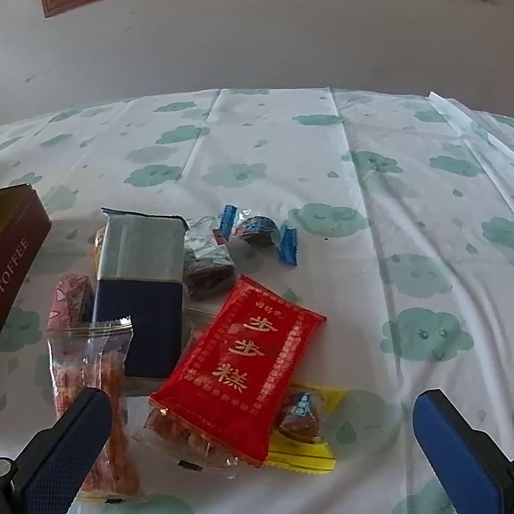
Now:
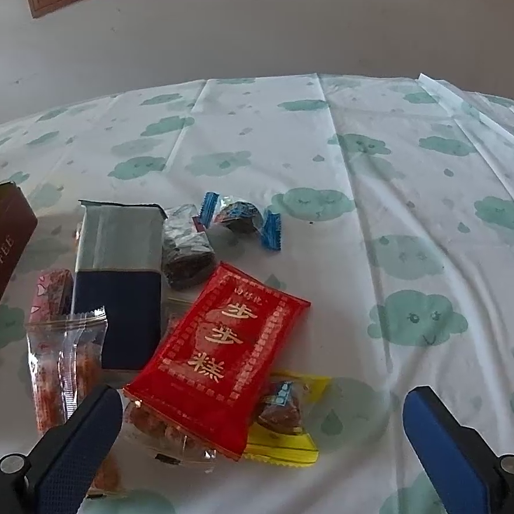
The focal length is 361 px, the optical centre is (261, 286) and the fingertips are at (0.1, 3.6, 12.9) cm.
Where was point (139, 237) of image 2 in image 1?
[161, 248]
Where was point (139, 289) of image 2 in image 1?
[161, 299]
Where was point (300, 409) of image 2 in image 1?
[319, 419]
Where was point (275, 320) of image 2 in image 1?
[294, 334]
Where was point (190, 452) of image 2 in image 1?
[212, 459]
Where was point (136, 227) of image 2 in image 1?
[159, 238]
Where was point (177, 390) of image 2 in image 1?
[202, 399]
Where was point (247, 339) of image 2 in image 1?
[269, 352]
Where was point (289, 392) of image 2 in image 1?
[308, 403]
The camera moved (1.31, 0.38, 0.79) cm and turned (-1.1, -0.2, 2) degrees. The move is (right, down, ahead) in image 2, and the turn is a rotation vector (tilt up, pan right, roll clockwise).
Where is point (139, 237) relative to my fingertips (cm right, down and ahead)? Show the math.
In image 1: (161, 248)
Lens distortion: too large to triangulate
Depth ~ 21.2 cm
Right of the camera ~ -7.5 cm
Down from the camera ~ -3.0 cm
From the fingertips = (right, down, depth) - fingertips = (-7.5, -3.0, 21.2) - (0.1, 3.6, 12.9) = (-7.6, -6.6, 8.3) cm
Would the fingertips close on that exact spot? no
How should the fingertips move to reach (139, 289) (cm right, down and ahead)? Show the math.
In image 1: (161, 299)
Lens distortion: too large to triangulate
Depth ~ 20.1 cm
Right of the camera ~ -7.1 cm
Down from the camera ~ 0.1 cm
From the fingertips = (right, down, depth) - fingertips = (-7.1, 0.1, 20.1) - (0.1, 3.6, 12.9) = (-7.2, -3.5, 7.2) cm
Would the fingertips close on that exact spot? no
